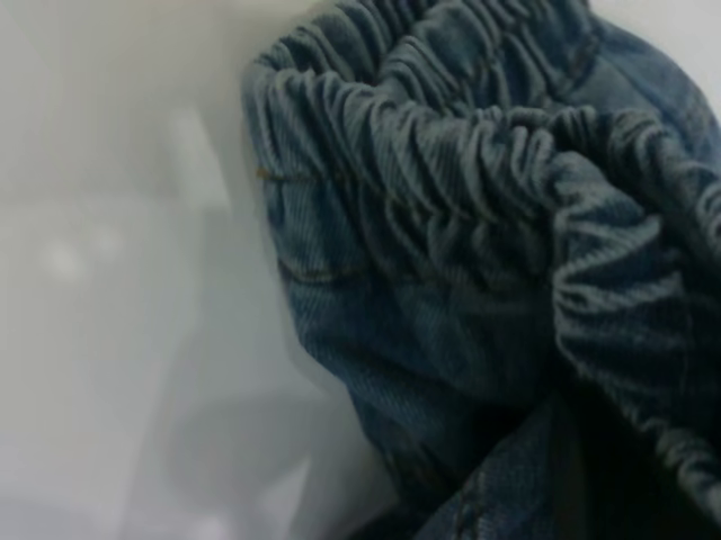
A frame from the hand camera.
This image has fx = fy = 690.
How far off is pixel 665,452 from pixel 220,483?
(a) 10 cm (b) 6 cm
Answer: a
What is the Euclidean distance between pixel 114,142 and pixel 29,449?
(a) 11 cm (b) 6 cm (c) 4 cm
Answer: b
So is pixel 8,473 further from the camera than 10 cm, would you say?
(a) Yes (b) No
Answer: a
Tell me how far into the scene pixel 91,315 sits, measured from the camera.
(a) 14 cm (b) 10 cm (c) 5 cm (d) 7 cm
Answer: a
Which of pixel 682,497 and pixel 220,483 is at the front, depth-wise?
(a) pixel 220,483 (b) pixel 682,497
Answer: b
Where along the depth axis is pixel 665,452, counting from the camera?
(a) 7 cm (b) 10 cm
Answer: b
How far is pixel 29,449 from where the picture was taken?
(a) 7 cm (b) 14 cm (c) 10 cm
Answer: b
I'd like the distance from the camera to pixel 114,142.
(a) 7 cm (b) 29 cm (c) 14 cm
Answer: c
